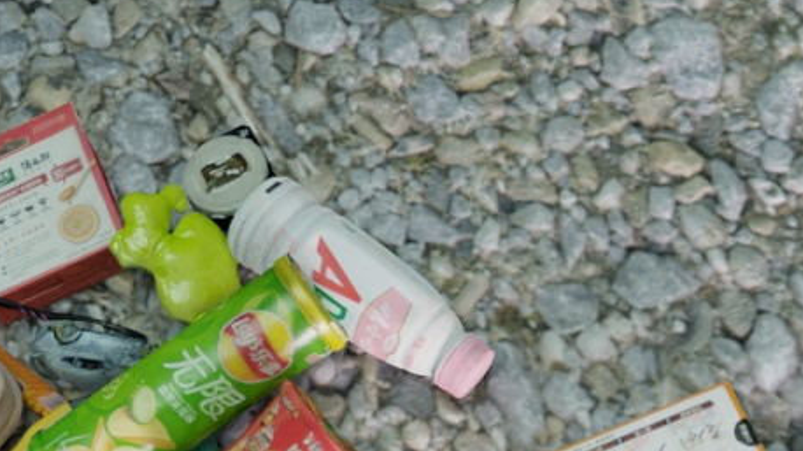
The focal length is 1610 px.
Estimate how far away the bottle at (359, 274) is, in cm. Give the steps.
Endpoints: (241, 203), (482, 379)
Real size ≈ 20.2 cm
Apparent size = √((482 − 241)² + (379 − 203)²) = 298 px
Depth = focal length × real size ÷ apparent size = 1610 × 20.2 ÷ 298 = 109.1 cm
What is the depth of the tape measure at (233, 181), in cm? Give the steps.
Endpoints: (256, 138), (192, 207)
Real size ≈ 6.8 cm
Apparent size = √((256 − 192)² + (207 − 138)²) = 94 px
Depth = focal length × real size ÷ apparent size = 1610 × 6.8 ÷ 94 = 116.5 cm
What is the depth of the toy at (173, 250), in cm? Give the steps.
Endpoints: (123, 196), (223, 302)
Real size ≈ 10.2 cm
Apparent size = √((223 − 123)² + (302 − 196)²) = 146 px
Depth = focal length × real size ÷ apparent size = 1610 × 10.2 ÷ 146 = 112.5 cm
